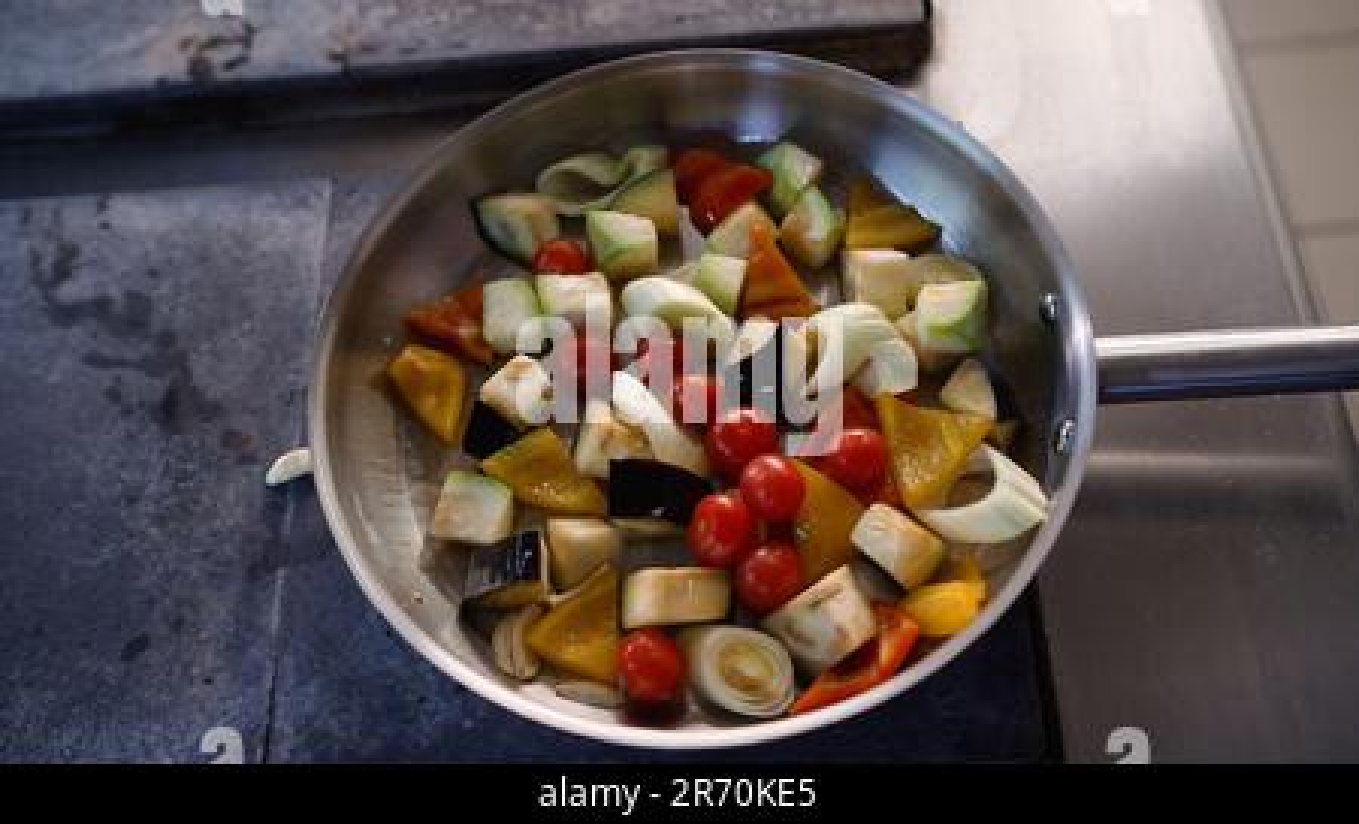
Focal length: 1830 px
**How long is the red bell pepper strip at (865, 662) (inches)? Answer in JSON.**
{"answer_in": 2.2}

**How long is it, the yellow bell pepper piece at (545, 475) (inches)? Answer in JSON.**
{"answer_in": 1.8}

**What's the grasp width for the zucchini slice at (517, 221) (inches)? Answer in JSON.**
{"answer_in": 1.1}

